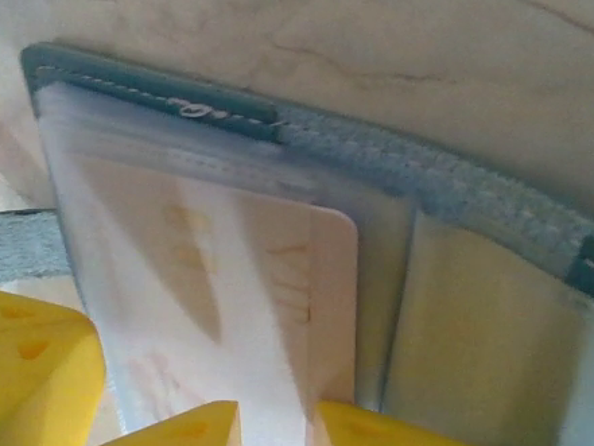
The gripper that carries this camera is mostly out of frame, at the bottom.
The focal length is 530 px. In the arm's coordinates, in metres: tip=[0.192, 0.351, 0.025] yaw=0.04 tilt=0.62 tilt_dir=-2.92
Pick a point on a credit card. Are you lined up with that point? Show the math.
Credit card: at (249, 307)
Spot straight below the gripper: (288, 416)
Error right in the picture ≈ -0.007 m
Error up in the picture ≈ 0.022 m
Picture right, in the arm's axes = (cos(yaw), sin(yaw)) = (cos(0.04), sin(0.04)) = (0.999, 0.040)
Picture up, in the arm's axes = (-sin(yaw), cos(yaw)) = (-0.040, 0.999)
Move = error right × picture right + error up × picture up = -0.007 × (0.999, 0.040) + 0.022 × (-0.040, 0.999) = (-0.008, 0.022) m
Target = tip + move = (0.192, 0.351) + (-0.008, 0.022) = (0.184, 0.373) m
Distance to move = √((-0.008)² + 0.022²) = 0.023 m
Lined up (within 0.02 m)? 0.023 ≥ 0.02, so no
